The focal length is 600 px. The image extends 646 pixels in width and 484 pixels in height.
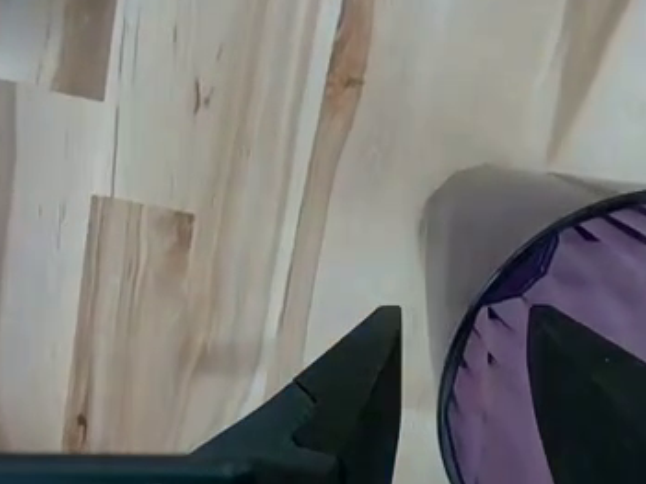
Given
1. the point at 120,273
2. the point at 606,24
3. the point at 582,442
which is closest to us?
the point at 582,442

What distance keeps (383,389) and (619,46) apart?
0.787 feet

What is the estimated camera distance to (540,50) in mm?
253

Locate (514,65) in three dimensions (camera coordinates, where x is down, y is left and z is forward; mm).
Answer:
(-79, -86, 255)

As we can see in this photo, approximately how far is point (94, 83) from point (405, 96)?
132 mm

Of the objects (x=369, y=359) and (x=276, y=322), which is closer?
(x=369, y=359)

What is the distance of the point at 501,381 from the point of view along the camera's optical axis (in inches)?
5.09

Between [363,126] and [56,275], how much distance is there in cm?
15.3

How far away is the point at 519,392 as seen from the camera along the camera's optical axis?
131mm

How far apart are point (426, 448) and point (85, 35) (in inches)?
9.67

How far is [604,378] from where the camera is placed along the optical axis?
0.072 m

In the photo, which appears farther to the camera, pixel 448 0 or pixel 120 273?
pixel 120 273

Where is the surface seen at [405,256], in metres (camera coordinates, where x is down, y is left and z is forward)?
(0.007, -0.040, 0.278)

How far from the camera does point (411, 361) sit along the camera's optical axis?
291 mm

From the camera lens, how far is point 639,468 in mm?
60

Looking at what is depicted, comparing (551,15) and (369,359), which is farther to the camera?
(551,15)

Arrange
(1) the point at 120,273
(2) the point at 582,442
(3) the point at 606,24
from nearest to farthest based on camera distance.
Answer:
(2) the point at 582,442
(3) the point at 606,24
(1) the point at 120,273

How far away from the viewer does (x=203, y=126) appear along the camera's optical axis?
0.269 metres

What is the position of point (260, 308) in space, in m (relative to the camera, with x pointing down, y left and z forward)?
(0.031, 0.028, 0.287)

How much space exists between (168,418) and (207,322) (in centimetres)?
5.3

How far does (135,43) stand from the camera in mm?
262

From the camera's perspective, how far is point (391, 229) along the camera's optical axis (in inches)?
10.86

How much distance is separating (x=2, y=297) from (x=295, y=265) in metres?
0.130
